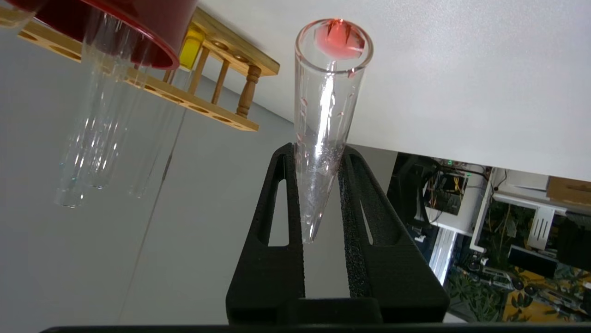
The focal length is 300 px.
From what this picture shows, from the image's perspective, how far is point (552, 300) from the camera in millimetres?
2664

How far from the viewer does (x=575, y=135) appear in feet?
0.986

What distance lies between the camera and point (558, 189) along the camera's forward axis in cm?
196.5

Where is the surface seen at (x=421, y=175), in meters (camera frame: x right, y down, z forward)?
(1.212, 0.101, 2.785)

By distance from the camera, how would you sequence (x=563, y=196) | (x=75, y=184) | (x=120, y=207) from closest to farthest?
(x=75, y=184) < (x=120, y=207) < (x=563, y=196)

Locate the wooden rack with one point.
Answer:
(221, 107)

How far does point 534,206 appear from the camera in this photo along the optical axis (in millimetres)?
2451

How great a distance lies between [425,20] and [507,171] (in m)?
2.868

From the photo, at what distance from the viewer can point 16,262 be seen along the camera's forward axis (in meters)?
0.406

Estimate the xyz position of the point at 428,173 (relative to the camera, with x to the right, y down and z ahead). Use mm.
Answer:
(1318, 86, 2874)

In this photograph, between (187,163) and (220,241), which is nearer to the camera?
(187,163)

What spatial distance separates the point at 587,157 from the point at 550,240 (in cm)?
303.9

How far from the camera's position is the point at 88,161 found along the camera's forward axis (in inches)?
6.98

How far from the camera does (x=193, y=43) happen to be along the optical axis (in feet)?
0.985

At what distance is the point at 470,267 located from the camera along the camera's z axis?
3054 millimetres

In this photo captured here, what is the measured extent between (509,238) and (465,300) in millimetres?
847

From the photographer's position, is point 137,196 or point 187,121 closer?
point 137,196

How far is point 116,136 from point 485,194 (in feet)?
10.151
